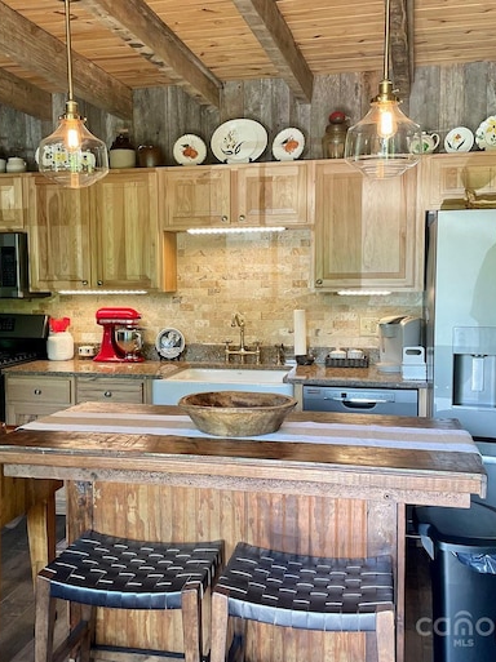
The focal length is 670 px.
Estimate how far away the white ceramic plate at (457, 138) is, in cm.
397.9
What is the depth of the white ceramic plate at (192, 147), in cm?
433.2
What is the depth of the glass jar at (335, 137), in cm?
403.1
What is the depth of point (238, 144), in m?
4.262
